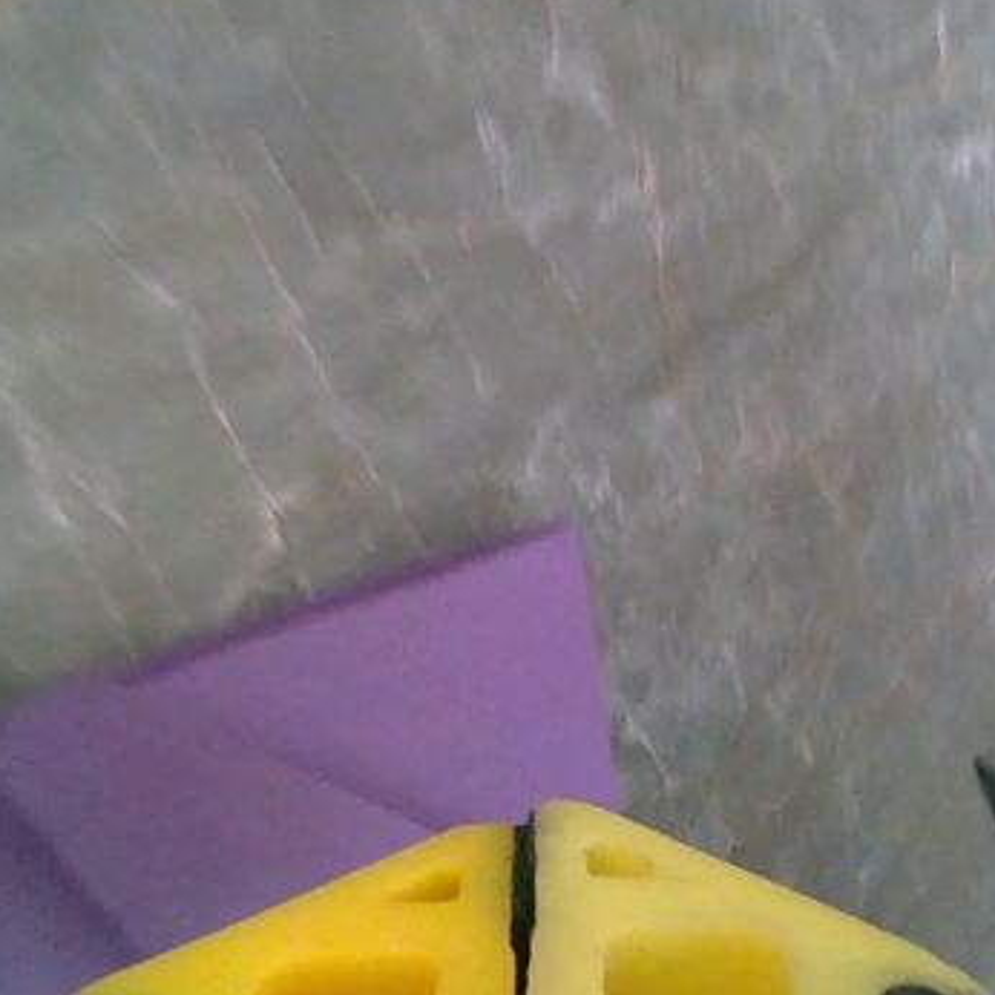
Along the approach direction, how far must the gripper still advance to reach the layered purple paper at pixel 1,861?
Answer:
Approx. 10 millimetres.
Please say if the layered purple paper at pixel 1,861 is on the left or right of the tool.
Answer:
Left.
